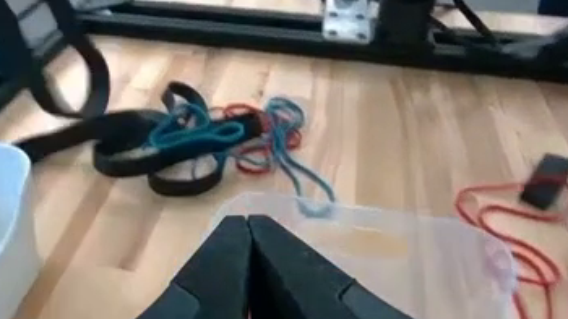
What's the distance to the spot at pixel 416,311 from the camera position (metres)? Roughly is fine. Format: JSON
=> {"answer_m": 0.33}
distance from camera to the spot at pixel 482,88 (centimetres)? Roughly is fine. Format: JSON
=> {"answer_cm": 56}
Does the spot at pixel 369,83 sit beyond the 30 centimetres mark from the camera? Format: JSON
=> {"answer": true}
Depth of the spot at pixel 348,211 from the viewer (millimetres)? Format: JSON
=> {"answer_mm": 390}
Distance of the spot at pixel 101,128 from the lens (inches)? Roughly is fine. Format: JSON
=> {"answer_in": 16}
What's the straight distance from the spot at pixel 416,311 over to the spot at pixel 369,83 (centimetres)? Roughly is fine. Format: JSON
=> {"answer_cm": 28}
